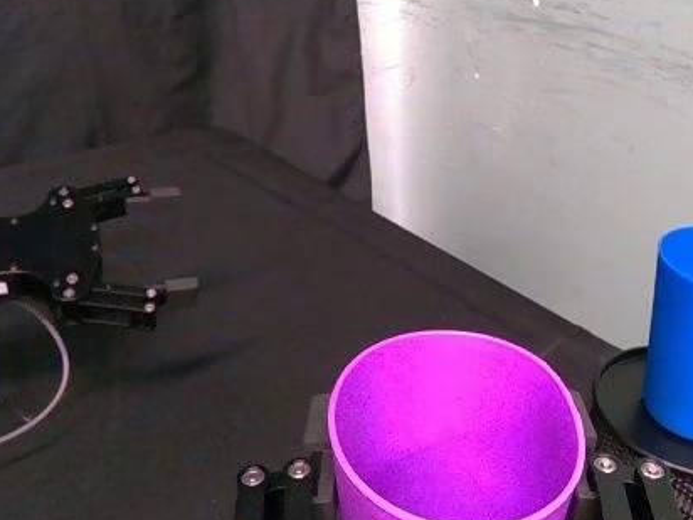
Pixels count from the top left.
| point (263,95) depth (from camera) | 92.9 centimeters. |
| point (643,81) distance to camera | 68.6 centimeters. |
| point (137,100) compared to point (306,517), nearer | Point (306,517). |
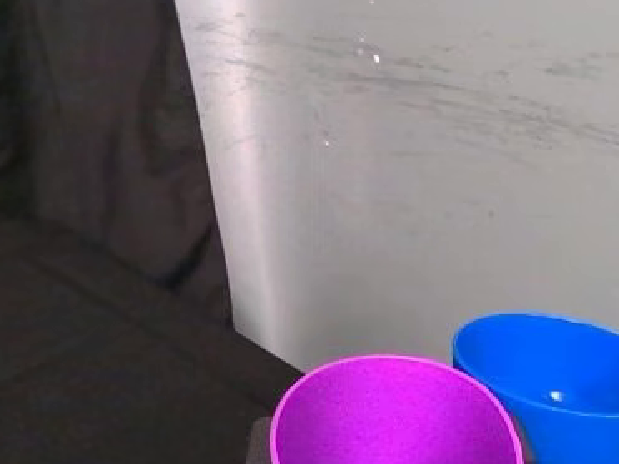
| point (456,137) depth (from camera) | 66.6 centimeters. |
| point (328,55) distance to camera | 78.0 centimeters. |
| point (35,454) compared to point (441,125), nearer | Point (35,454). |
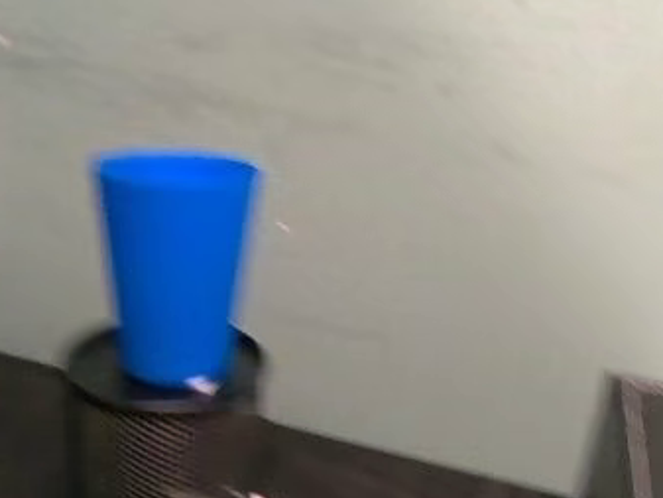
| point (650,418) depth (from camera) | 31.4 centimeters. |
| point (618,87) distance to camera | 60.4 centimeters. |
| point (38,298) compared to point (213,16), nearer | Point (213,16). |
